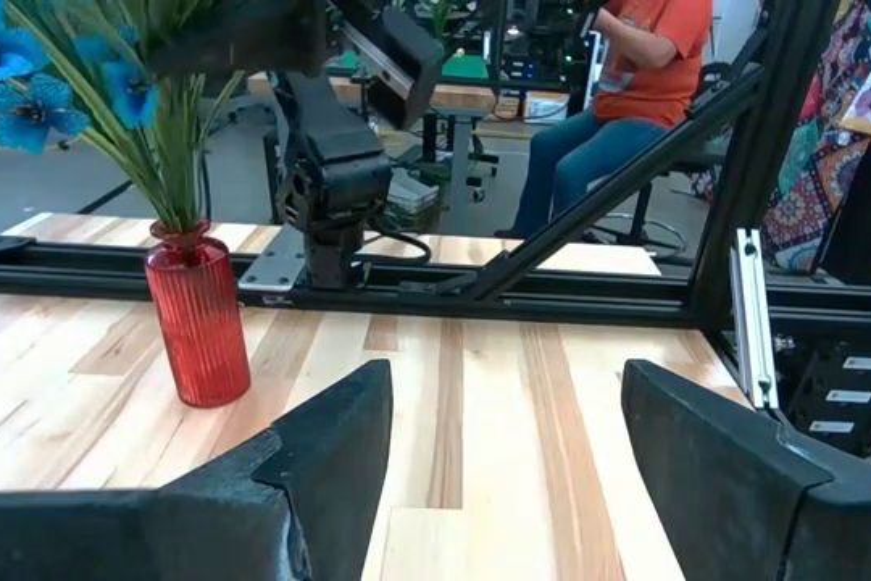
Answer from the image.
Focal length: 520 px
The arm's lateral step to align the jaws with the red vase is 18.1 centimetres to the left.
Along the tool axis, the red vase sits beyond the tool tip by 21.5 centimetres.
